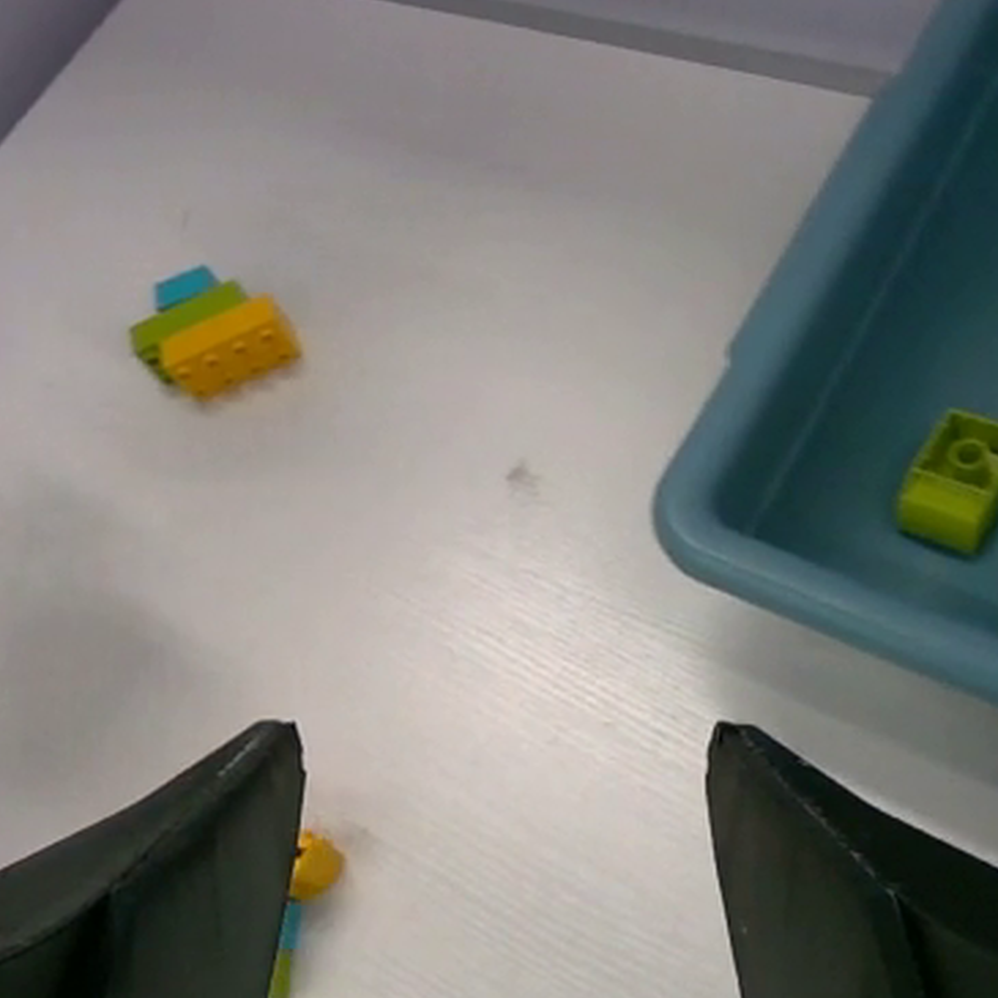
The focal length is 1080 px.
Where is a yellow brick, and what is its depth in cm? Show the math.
Location: (239, 345)
Edge pixels: (169, 375), (288, 321)
Span in pixels = √((288 − 169)² + (375 − 321)²) = 131 px
Actual span ≈ 6.7 cm
Depth = focal length × actual span / span in pixels = 1080 × 6.7 / 131 = 55.2 cm
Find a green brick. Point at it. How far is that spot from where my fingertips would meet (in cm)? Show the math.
Where the fingertips would meet: pixel (499, 745), depth ≈ 14.9 cm
Green brick: pixel (966, 468), depth ≈ 40.8 cm
Ahead = object depth − fingertip depth = 40.8 − 14.9 = 25.9 cm
Right of the fingertips ≈ 17.7 cm
Down from the fingertips ≈ -6.8 cm
Straight-line distance = √(ahead² + right² + down²) = √(25.9² + 17.7² + (-6.8)²) = 32.1 cm
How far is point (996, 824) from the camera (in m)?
0.378
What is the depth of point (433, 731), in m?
0.454
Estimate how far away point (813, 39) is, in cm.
54.9
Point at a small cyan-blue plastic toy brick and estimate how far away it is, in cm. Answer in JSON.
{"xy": [184, 285], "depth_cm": 56.6}
